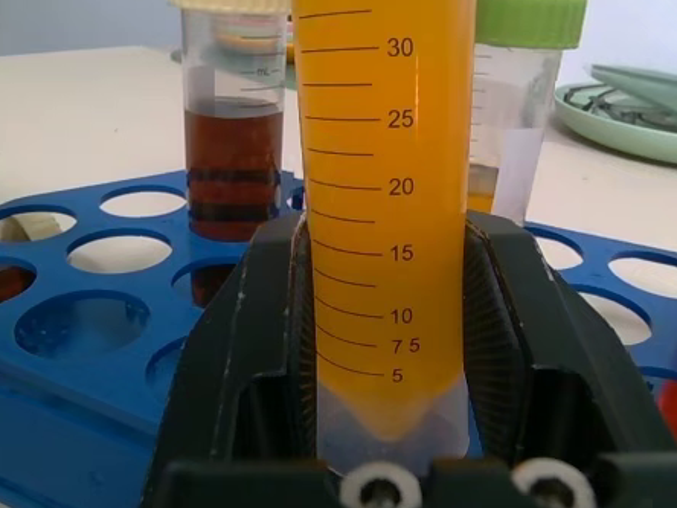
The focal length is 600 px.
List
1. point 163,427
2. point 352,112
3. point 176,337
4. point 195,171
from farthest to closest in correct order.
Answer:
point 195,171
point 176,337
point 352,112
point 163,427

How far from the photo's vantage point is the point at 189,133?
6.68 inches

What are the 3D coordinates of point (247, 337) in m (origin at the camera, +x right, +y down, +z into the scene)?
(-0.010, 0.009, 0.069)

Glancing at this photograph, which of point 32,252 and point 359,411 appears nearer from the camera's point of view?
point 359,411

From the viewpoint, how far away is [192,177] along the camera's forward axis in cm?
17.5

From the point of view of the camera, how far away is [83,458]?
4.92 inches

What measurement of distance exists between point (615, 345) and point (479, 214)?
0.038 metres

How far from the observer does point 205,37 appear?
158 mm

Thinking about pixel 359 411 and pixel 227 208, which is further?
pixel 227 208

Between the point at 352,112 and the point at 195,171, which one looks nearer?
the point at 352,112

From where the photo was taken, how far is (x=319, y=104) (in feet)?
0.289

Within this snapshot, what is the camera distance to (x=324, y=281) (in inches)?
3.84

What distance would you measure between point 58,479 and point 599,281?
152 mm

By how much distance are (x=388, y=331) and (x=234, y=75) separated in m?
0.096

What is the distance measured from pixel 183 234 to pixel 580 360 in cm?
13.6

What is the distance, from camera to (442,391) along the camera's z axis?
103 mm

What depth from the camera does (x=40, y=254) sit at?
0.165 m

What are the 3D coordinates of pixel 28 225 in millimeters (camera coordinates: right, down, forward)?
(-102, -10, 196)

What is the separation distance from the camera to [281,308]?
73mm

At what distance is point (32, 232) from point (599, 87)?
45.5cm

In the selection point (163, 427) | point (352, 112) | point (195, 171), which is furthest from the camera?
point (195, 171)

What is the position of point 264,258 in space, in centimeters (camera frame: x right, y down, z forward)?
(-1.0, 0.1, 8.6)
